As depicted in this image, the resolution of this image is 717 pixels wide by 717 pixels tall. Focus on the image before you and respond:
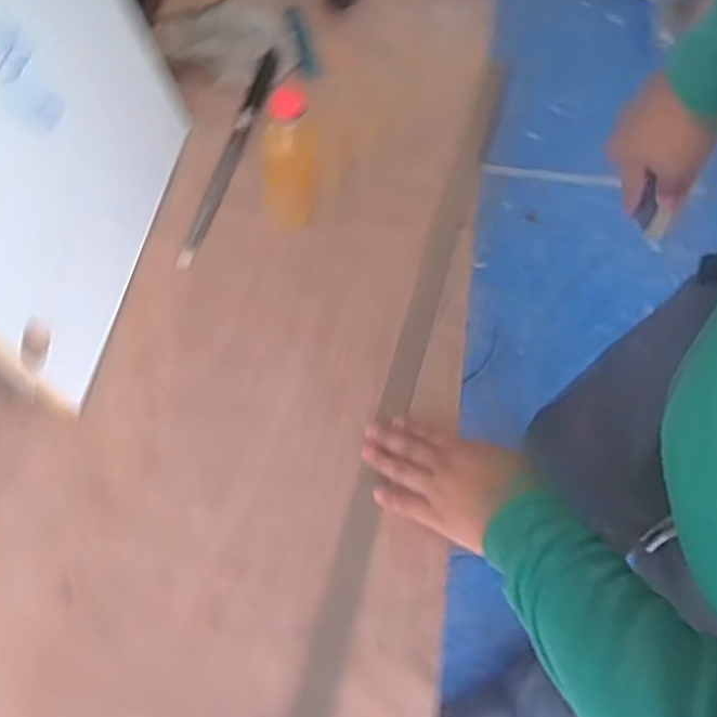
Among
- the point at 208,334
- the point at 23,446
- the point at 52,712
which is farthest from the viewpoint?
the point at 208,334

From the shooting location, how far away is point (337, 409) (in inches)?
27.05

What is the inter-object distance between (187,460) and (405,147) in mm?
462

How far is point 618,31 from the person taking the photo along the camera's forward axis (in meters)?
1.874

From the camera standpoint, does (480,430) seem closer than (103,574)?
No

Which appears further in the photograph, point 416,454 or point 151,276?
point 151,276

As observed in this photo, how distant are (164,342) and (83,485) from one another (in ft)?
0.503

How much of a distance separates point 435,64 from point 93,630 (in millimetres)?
773

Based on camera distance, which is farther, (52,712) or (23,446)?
(23,446)

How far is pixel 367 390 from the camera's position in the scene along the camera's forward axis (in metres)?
0.701

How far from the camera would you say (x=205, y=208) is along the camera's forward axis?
78.2 centimetres

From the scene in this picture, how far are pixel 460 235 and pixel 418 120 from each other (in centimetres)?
18.3

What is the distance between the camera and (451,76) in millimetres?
914

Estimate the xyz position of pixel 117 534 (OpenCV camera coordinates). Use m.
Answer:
(-0.209, 0.151, 0.612)

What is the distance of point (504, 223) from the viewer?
5.269 ft

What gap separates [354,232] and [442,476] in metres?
0.317

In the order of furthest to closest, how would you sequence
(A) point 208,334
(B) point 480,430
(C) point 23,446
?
(B) point 480,430, (A) point 208,334, (C) point 23,446

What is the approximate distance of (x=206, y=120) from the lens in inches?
32.70

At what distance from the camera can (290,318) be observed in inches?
29.09

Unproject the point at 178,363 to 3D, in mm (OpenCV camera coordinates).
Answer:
(-176, 3, 683)

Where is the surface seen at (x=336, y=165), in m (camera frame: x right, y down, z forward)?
(-0.027, -0.230, 0.828)

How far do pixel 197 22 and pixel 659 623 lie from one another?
32.57 inches

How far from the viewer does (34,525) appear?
0.609m
